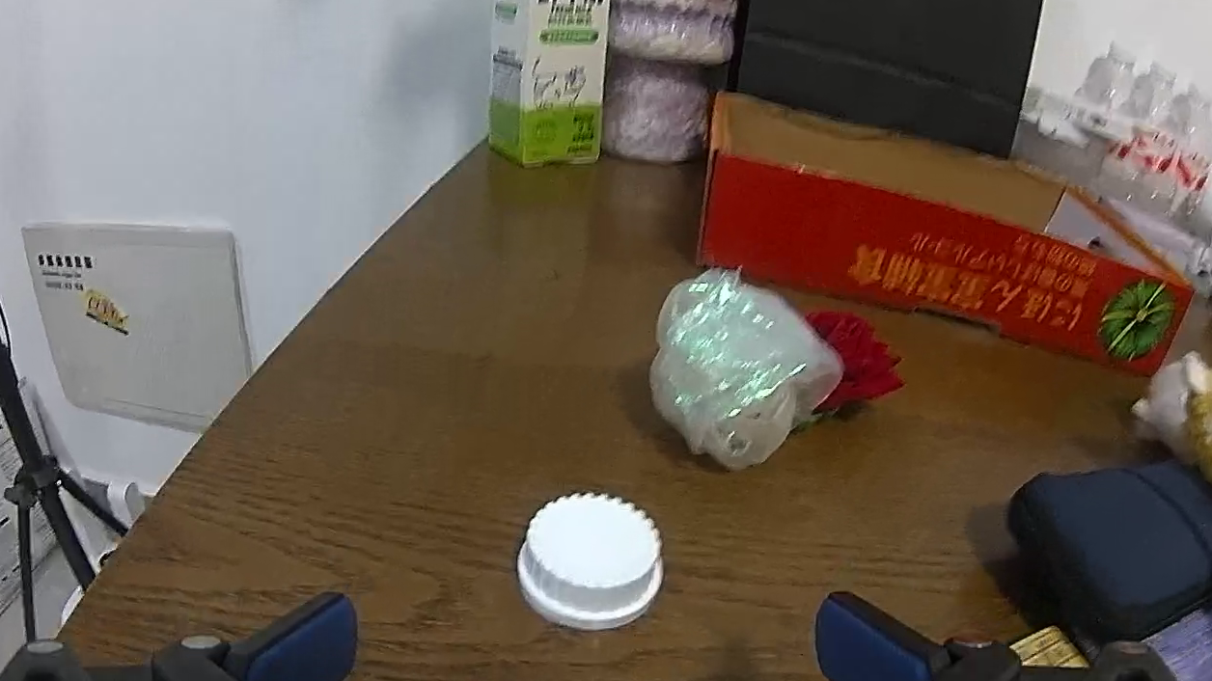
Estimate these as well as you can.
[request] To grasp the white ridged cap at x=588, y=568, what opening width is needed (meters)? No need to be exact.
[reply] Roughly 0.04m.
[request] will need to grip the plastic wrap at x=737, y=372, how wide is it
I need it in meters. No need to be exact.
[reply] Roughly 0.06m.
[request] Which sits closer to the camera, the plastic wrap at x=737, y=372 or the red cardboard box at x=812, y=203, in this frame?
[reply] The plastic wrap.
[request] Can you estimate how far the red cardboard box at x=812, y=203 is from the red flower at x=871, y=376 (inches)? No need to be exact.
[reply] Roughly 5in.
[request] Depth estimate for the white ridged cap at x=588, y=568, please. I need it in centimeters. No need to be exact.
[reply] Roughly 19cm.
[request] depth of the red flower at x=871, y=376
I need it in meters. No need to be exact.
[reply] Roughly 0.28m.
